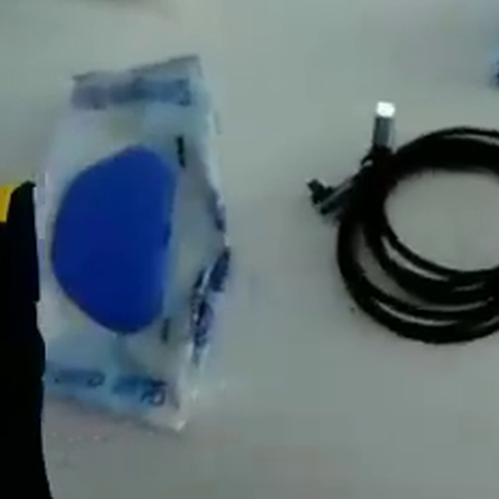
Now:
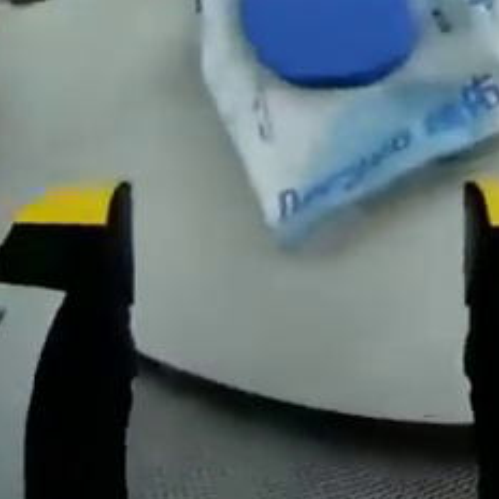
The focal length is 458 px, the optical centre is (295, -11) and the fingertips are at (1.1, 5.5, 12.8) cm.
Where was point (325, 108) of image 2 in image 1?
[73, 320]
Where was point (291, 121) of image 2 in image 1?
[52, 310]
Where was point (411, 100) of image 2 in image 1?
[118, 359]
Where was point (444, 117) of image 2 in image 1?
[127, 385]
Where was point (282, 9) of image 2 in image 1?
[83, 235]
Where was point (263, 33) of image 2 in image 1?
[64, 240]
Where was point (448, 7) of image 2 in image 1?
[174, 324]
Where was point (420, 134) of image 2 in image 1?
[108, 384]
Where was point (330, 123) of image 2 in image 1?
[70, 332]
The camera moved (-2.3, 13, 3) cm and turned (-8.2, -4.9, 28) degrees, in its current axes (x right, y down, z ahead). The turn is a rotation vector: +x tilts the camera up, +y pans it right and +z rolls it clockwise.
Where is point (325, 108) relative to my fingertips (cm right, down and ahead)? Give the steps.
In image 1: (73, 320)
Lens distortion: too large to triangulate
Depth ~ 17.0 cm
Right of the camera = (x - centre x) * depth / focal length = (325 - 295) * 17.0 / 458 = 1.1 cm
Down from the camera = (y - centre y) * depth / focal length = (108 - (-11)) * 17.0 / 458 = 4.4 cm
From the fingertips = (right, down, depth) - fingertips = (1.1, 4.4, 17.0) - (1.1, 5.5, 12.8) = (0.0, -1.1, 4.2) cm
Between the fingers? no
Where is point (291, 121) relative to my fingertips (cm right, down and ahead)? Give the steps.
In image 1: (52, 310)
Lens distortion: too large to triangulate
Depth ~ 17.4 cm
Right of the camera ~ -0.1 cm
Down from the camera ~ 5.2 cm
From the fingertips = (right, down, depth) - fingertips = (-0.1, 5.2, 17.4) - (1.1, 5.5, 12.8) = (-1.2, -0.3, 4.6) cm
Between the fingers? no
